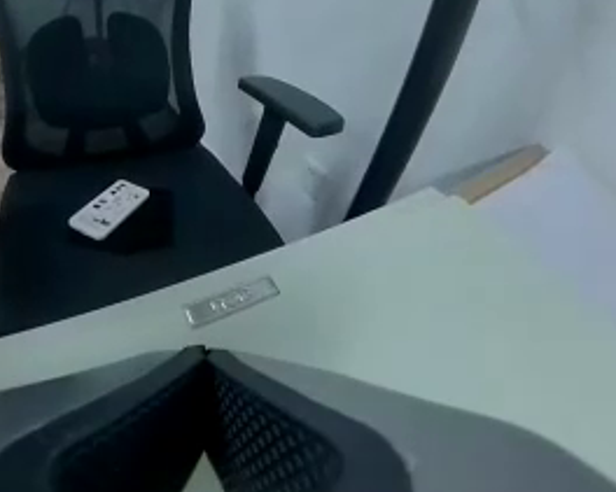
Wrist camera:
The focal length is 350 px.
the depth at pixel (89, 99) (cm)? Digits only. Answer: 61
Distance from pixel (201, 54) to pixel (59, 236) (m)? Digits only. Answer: 0.92
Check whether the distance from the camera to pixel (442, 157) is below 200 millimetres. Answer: no
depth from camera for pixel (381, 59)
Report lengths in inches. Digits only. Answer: 24
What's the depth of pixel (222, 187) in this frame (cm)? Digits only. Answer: 71
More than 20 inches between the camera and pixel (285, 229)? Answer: yes
